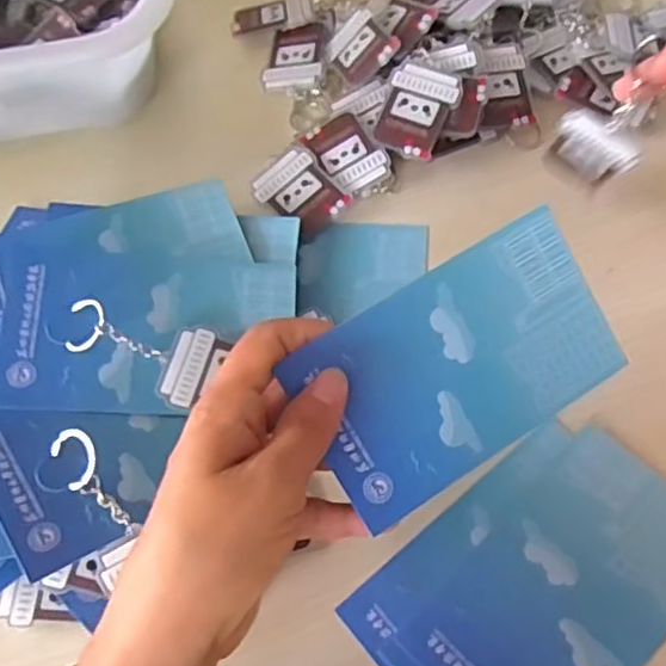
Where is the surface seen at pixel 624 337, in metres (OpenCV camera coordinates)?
(0.151, 0.002, 0.354)

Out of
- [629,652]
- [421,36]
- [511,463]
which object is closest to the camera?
[629,652]

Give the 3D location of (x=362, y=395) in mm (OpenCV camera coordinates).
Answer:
(12, 25, 277)

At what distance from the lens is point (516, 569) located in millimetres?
295

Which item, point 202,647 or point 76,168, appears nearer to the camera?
point 202,647

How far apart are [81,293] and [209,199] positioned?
0.273ft

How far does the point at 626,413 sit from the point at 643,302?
5.8 centimetres

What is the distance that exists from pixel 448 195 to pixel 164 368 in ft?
0.596

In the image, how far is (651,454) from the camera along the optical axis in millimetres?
335

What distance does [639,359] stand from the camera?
1.148ft

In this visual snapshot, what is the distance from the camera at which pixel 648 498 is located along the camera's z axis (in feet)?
0.986

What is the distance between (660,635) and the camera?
27.4cm

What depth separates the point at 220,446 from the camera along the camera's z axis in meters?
0.236

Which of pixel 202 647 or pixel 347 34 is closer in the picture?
pixel 202 647

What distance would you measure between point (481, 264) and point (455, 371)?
4.6cm

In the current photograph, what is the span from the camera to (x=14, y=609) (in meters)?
0.305

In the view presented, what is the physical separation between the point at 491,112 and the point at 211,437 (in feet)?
0.873

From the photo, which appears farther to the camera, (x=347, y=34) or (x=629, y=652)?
(x=347, y=34)

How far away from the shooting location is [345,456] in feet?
0.898

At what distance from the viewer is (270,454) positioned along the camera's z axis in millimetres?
236

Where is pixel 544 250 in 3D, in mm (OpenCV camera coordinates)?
(89, -35, 289)

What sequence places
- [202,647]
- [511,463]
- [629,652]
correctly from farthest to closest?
[511,463], [629,652], [202,647]

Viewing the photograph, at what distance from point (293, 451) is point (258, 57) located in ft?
1.031
